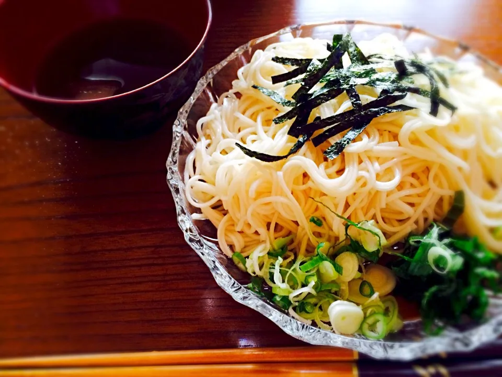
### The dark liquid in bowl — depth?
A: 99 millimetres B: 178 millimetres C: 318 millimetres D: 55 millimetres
C

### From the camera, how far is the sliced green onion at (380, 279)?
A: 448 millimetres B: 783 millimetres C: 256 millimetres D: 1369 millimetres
C

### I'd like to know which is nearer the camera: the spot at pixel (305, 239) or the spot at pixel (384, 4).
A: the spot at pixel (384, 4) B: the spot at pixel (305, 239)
B

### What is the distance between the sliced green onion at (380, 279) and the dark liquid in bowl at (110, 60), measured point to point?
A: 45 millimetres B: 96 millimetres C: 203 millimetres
C

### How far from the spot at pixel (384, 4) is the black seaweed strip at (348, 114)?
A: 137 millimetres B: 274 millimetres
A

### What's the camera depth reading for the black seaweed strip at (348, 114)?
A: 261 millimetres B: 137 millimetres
A

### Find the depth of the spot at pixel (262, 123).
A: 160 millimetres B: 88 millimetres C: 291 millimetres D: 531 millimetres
C

